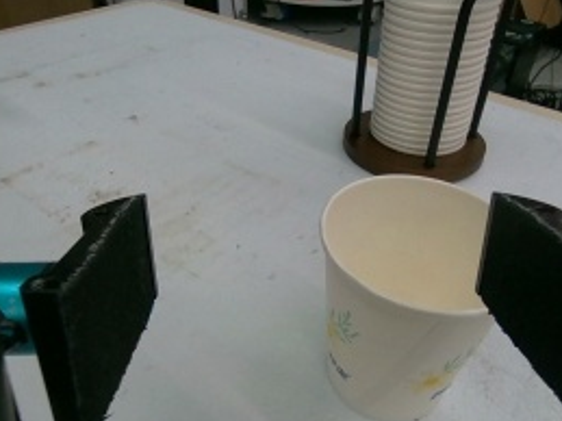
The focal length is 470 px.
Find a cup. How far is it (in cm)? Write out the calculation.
Location: (402, 222)
Endpoints: (403, 177), (412, 420)
Span in the image = √((412 - 403)² + (420 - 177)²) = 243 px
Real span ≈ 9.7 cm
Depth = focal length × real span / span in the image = 470 × 9.7 / 243 = 18.8 cm
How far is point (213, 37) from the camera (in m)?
0.56
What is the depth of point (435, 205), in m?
0.19
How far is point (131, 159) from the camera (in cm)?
35.0
